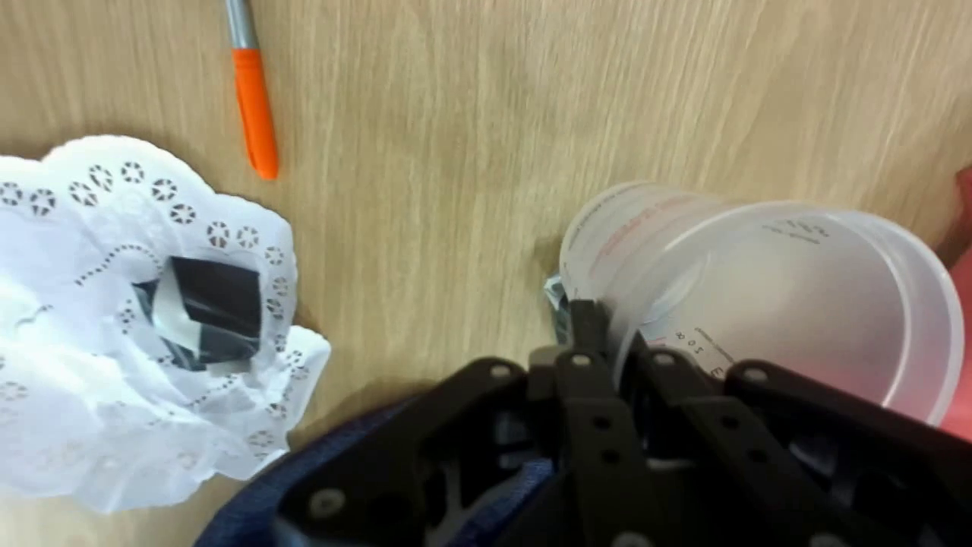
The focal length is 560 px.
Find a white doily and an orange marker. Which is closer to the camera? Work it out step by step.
White doily: pixel (123, 426), depth ~ 32.3 cm
Orange marker: pixel (251, 88), depth ~ 27.5 cm
Depths: 27.5 < 32.3
Answer: orange marker
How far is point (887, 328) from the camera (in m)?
0.165
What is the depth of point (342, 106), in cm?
29.1
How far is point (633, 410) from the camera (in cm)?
13.3
